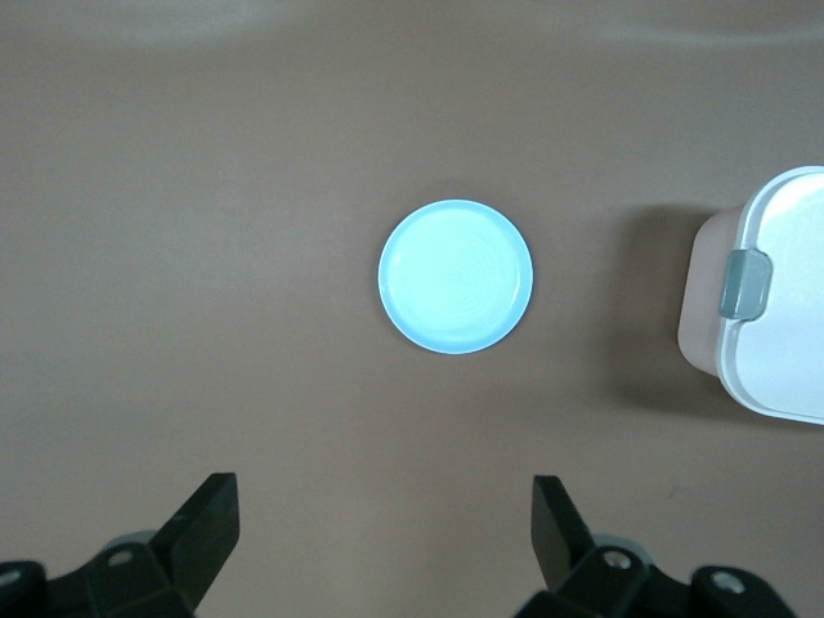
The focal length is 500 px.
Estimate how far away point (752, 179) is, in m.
0.604
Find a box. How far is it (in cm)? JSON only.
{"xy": [786, 335], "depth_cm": 46.4}
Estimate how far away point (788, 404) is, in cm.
46.9
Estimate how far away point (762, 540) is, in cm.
63.5
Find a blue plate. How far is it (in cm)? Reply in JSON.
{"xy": [456, 276], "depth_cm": 61.6}
